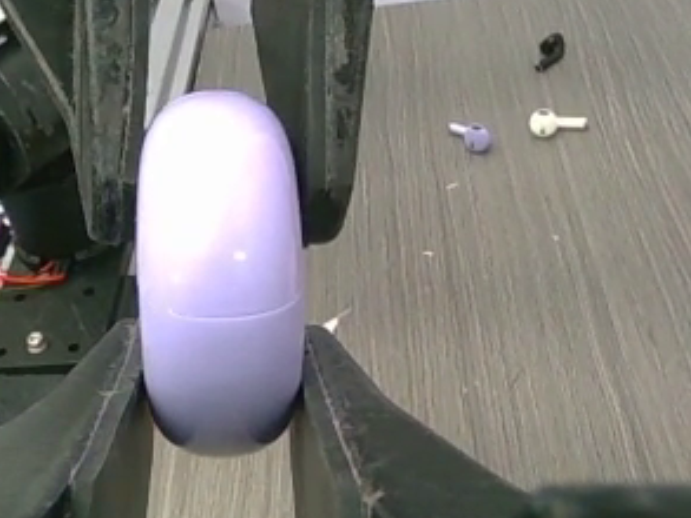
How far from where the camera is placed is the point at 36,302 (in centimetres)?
48.6

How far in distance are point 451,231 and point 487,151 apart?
0.07 metres

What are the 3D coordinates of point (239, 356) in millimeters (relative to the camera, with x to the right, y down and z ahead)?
(-12, 11, 107)

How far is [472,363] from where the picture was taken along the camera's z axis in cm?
43.8

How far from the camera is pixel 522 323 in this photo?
1.482ft

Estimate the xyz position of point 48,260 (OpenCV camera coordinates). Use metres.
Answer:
(-0.165, 0.001, 0.499)

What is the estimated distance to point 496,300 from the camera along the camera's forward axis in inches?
18.30

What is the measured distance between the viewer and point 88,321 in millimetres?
472

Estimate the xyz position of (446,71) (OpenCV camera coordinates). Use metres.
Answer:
(0.065, -0.123, 0.617)

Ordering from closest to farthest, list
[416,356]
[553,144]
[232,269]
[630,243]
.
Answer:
1. [232,269]
2. [416,356]
3. [630,243]
4. [553,144]

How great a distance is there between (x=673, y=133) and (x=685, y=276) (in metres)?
0.12

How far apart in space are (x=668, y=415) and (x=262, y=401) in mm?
331

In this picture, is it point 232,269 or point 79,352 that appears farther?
point 79,352

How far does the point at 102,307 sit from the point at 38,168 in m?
0.08

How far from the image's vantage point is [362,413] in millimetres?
103

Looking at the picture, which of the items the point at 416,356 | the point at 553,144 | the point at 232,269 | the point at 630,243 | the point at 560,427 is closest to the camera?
the point at 232,269

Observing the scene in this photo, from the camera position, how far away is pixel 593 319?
449 mm

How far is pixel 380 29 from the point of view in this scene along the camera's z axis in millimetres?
668

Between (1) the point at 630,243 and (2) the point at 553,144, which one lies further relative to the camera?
(2) the point at 553,144

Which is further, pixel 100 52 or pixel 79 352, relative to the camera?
pixel 79 352

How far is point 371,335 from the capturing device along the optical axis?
45.7 cm

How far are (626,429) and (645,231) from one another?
0.12 metres

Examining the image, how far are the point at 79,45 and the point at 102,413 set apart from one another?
54 millimetres
